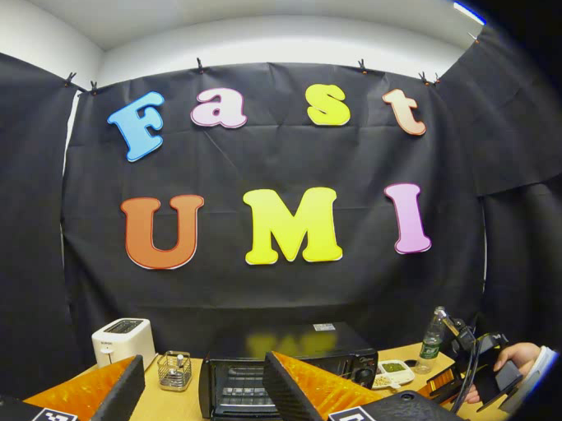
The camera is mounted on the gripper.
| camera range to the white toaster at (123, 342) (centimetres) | 45.2 |
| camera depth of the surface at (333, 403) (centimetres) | 7.8 |
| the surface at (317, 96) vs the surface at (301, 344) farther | surface at (317, 96) |
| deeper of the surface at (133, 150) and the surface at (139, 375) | surface at (133, 150) |
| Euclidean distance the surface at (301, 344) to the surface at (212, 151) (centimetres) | 76.8 |
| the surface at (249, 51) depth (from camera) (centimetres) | 111.8 |
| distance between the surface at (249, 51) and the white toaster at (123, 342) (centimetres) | 146.7 |
